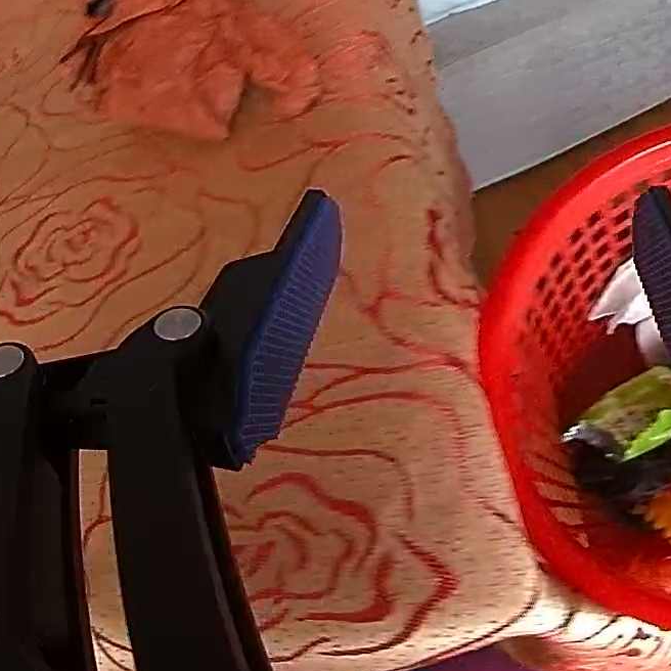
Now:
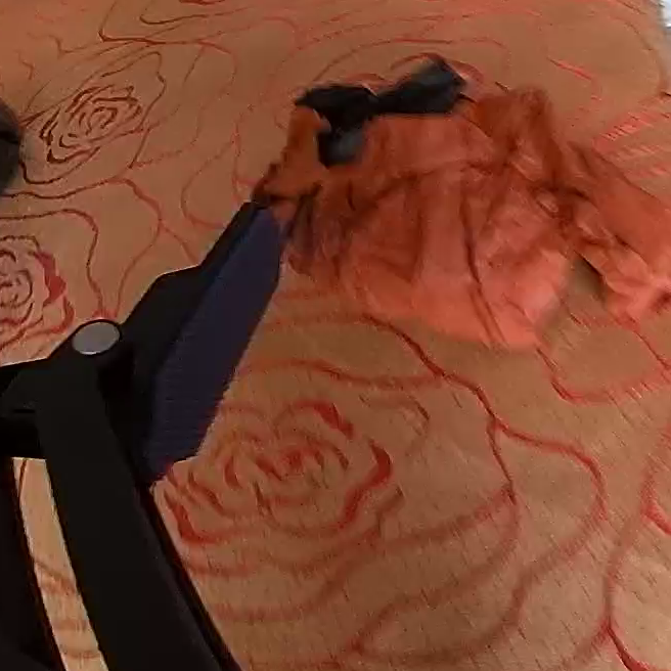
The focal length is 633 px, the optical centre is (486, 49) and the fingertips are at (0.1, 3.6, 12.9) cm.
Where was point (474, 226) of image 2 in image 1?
[172, 48]
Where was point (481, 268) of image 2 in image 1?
[178, 74]
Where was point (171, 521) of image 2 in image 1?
[11, 296]
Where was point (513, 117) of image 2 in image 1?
out of view
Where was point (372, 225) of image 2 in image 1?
[122, 61]
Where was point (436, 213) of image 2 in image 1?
[151, 43]
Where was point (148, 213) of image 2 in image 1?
[20, 118]
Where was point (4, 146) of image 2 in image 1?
out of view
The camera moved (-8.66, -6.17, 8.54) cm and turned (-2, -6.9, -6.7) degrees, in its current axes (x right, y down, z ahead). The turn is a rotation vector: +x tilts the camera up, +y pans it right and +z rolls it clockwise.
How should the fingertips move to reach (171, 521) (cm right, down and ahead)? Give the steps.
In image 1: (11, 296)
Lens distortion: too large to triangulate
Estimated depth ≈ 12.2 cm
Right of the camera ≈ -8.8 cm
Down from the camera ≈ 13.1 cm
Offset = (right, down, depth) - fingertips = (-8.8, 13.1, 12.2) - (0.1, 3.6, 12.9) = (-8.9, 9.5, -0.7) cm
Between the fingers? no
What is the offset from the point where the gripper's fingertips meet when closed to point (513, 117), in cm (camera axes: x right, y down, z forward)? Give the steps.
In image 1: out of view, so can't triangulate
Estimated depth ≈ 14.4 cm
Right of the camera = (x - centre x) · depth / focal length = (513 - 486) · 14.4 / 633 = 0.6 cm
Down from the camera = (y - centre y) · depth / focal length = (117 - 49) · 14.4 / 633 = 1.5 cm
Offset = (right, down, depth) - fingertips = (0.6, 1.5, 14.4) - (0.1, 3.6, 12.9) = (0.5, -2.1, 1.5) cm
Between the fingers? no
